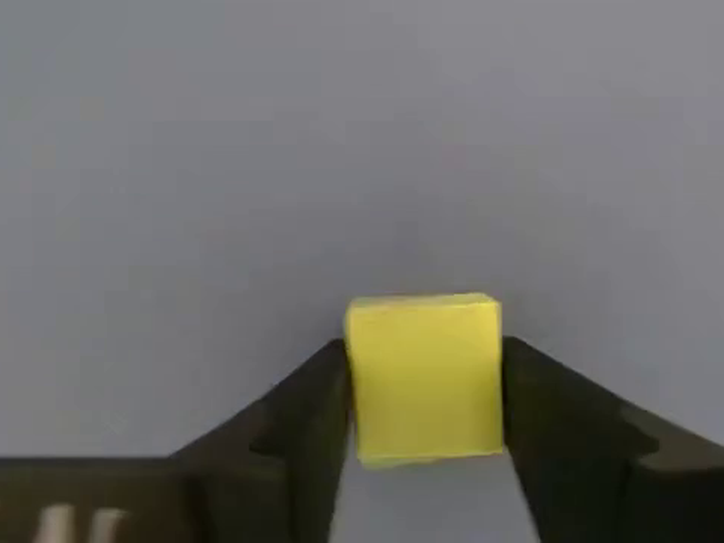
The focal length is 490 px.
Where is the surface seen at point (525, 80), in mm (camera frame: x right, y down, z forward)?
(33, -39, 99)

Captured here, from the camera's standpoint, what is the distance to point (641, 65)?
99mm

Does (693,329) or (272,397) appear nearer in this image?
(272,397)

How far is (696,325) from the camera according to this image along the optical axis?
106mm

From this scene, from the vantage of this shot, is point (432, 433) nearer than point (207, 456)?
No

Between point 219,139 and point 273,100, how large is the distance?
0.044 ft

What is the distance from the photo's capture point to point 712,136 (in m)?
0.101

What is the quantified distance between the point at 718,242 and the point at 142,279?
12.3cm

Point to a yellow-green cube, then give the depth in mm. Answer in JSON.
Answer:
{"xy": [426, 379], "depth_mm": 93}

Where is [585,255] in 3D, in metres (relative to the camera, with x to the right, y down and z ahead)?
(0.048, -0.003, 0.103)

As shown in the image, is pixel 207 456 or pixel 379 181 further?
pixel 379 181

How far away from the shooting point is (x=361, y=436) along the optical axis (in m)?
0.094

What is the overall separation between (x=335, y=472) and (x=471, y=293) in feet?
0.149

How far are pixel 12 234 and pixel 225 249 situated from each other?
0.043m

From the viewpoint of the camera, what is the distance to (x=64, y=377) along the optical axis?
0.342 ft

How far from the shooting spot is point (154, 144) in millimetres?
99

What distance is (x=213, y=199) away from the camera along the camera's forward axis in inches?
3.95

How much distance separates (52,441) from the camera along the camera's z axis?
10.6cm
